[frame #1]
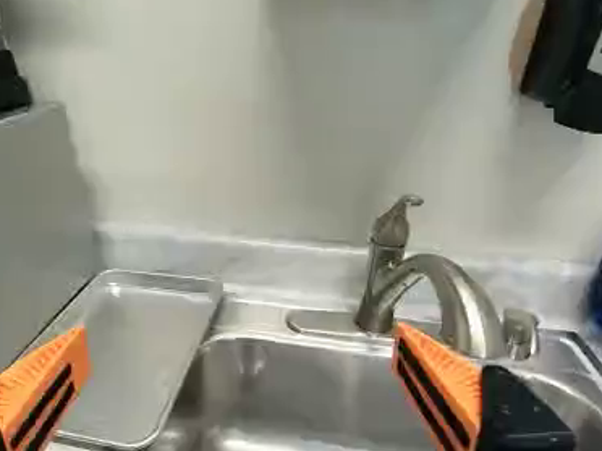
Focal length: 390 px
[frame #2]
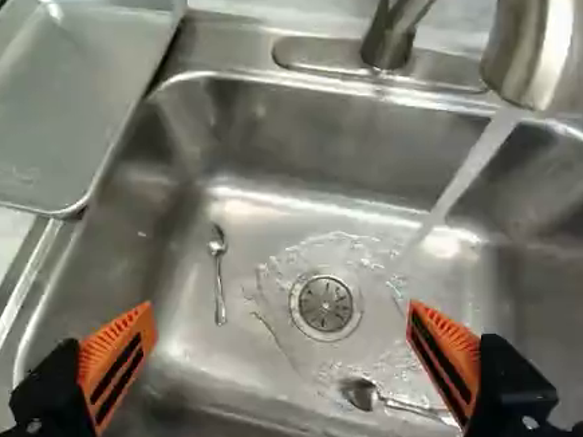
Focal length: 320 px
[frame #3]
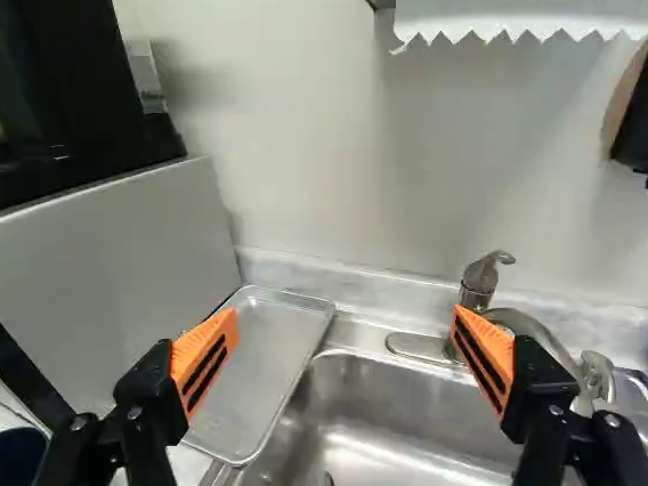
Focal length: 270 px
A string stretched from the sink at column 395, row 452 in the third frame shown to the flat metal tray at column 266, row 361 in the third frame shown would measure 295 mm.
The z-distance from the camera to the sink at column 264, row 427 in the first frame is 580 mm.
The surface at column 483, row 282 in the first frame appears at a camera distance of 622 mm.
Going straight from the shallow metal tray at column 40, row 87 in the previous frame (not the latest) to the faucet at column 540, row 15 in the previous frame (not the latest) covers 447 mm.
